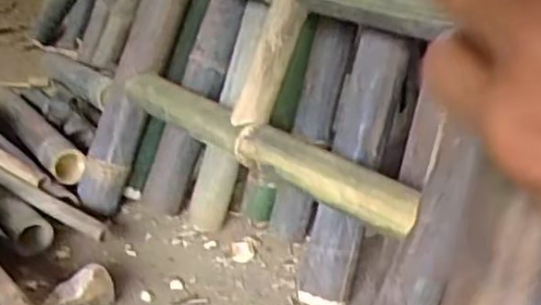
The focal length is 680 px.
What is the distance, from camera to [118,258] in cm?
102.1

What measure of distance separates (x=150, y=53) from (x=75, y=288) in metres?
0.518

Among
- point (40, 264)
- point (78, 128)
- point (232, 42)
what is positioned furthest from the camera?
point (78, 128)

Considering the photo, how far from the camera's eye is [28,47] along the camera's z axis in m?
2.090

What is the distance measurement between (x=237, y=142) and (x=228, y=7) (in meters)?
0.260

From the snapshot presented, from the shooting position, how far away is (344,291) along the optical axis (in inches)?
36.38

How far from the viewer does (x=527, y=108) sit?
5.78 inches

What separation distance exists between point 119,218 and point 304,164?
0.444 m

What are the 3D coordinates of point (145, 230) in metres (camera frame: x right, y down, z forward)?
(-0.202, 0.125, 1.106)

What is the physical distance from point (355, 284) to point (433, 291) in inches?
12.39

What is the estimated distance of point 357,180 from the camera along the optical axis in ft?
2.478

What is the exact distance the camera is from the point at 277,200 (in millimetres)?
1098

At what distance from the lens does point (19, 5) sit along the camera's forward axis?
275.9cm

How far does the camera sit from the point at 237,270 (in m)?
1.013

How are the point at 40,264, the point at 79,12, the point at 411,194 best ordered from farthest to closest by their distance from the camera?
the point at 79,12 → the point at 40,264 → the point at 411,194

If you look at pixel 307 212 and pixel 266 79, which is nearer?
pixel 266 79

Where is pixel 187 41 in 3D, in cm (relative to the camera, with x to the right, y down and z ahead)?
(-15.1, -20.1, 123.7)

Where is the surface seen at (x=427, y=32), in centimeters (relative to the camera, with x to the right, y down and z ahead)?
(17.5, -13.3, 76.0)

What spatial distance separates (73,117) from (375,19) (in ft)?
2.386

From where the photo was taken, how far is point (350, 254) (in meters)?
0.901

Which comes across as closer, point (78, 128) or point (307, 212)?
point (307, 212)

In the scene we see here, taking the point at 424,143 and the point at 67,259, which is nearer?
the point at 424,143

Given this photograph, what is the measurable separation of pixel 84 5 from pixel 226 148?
4.572 ft
